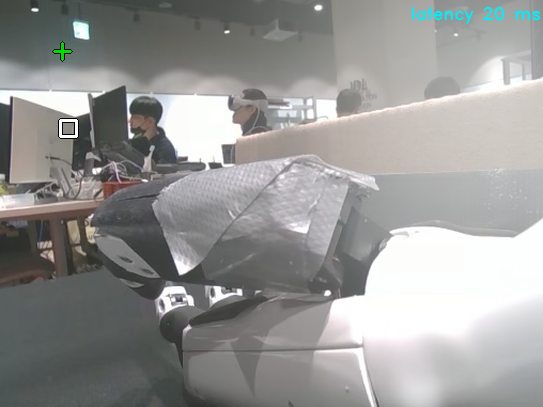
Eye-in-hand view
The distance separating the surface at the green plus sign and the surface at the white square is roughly 1.3 m.
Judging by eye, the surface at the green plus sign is 3.0 m from the camera.
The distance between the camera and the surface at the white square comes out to 2.0 m.
